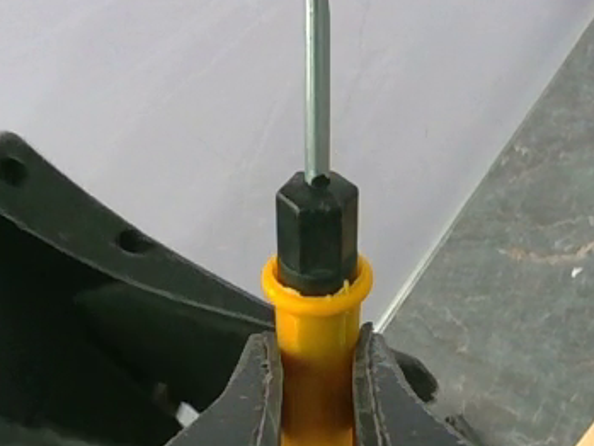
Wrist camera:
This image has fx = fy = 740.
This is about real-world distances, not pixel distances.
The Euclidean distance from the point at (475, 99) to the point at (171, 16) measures 34.5cm.
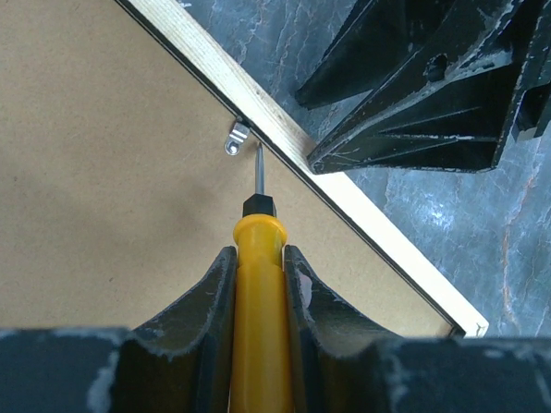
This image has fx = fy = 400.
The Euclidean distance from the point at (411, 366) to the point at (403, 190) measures 23.0cm.
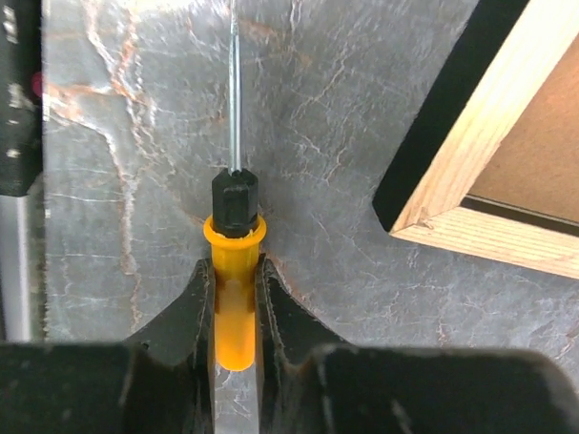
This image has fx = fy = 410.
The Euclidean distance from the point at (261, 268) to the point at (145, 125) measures 5.6cm.
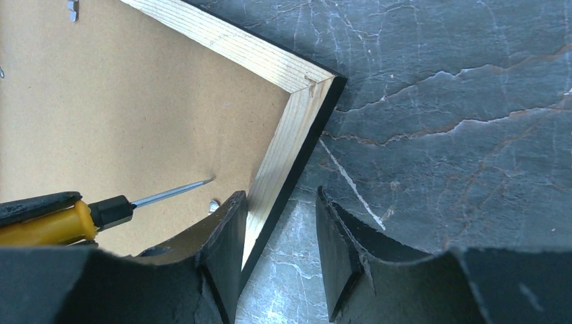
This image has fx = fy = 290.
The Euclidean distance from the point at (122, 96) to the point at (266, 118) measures 11.7cm.
